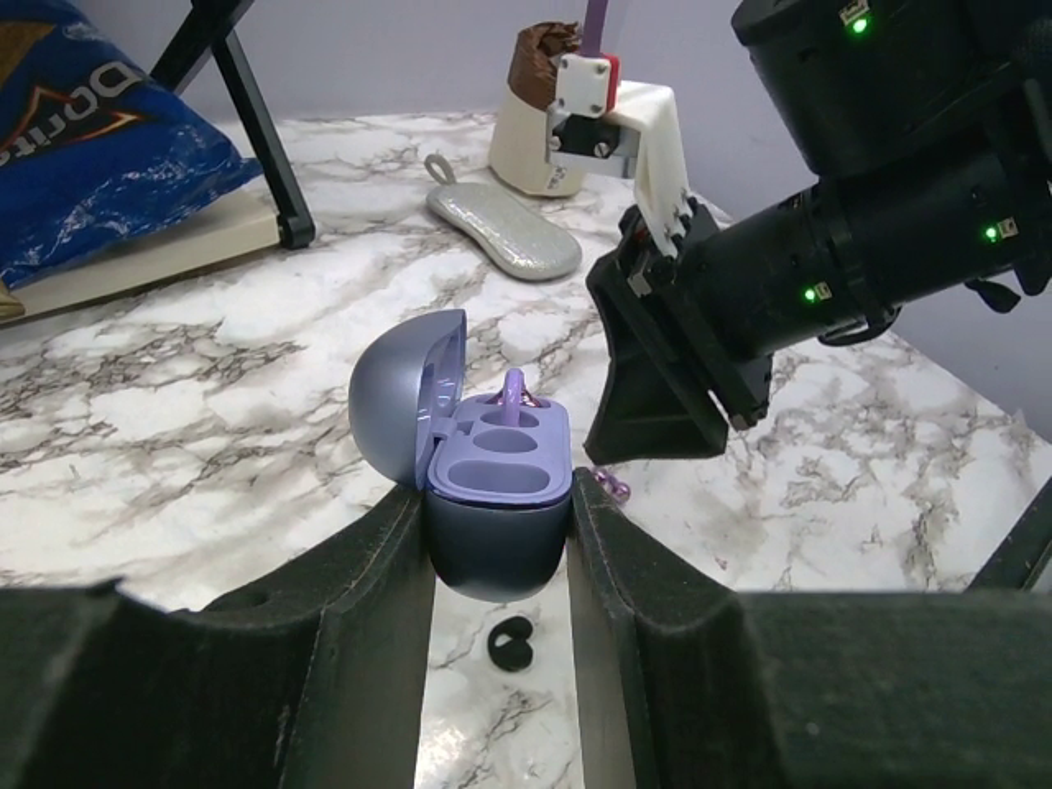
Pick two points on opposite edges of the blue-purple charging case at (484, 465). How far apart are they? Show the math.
Real size ≈ 5.7 cm
Edges: (396, 326), (553, 574)
Size in the image = √((553 − 396)² + (574 − 326)²) = 294 px
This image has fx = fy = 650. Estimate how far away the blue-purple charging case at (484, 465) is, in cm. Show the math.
Distance = focal length × real size ÷ size in the image = 650 × 5.7 ÷ 294 = 12.6 cm
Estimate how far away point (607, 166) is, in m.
0.25
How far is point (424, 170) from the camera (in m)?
0.65
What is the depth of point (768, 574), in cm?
39.4
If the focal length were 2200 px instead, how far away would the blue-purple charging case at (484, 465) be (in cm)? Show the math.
Distance = focal length × real size ÷ size in the image = 2200 × 5.7 ÷ 294 = 42.7 cm
